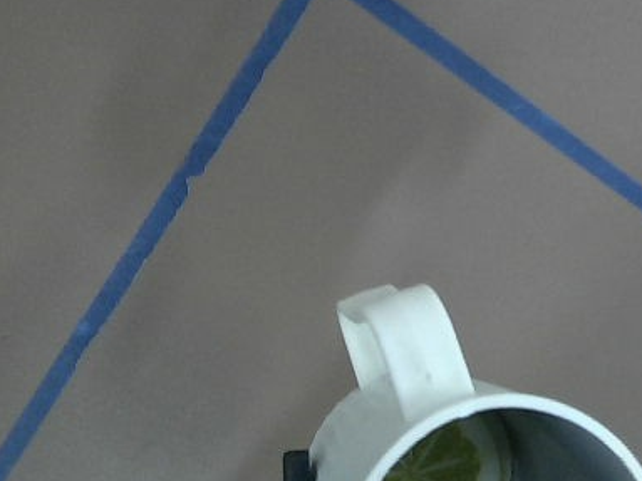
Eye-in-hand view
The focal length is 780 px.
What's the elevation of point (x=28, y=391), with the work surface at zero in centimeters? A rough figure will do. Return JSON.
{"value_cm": 0}
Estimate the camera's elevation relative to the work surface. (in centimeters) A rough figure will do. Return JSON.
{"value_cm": 32}
